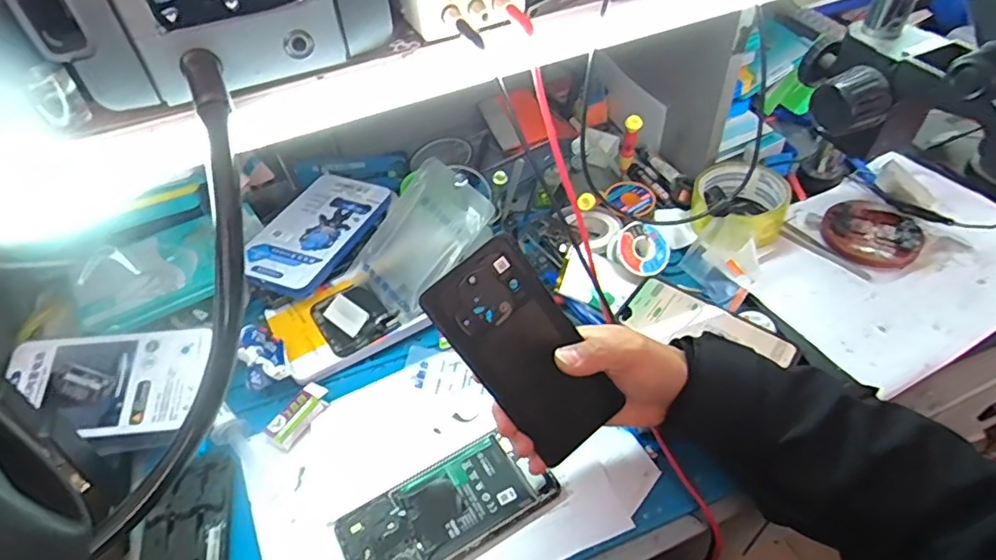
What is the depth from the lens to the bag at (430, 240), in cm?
55.9
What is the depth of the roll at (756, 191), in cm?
59.7
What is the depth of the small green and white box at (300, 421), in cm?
51.0
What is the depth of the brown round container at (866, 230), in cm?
59.6
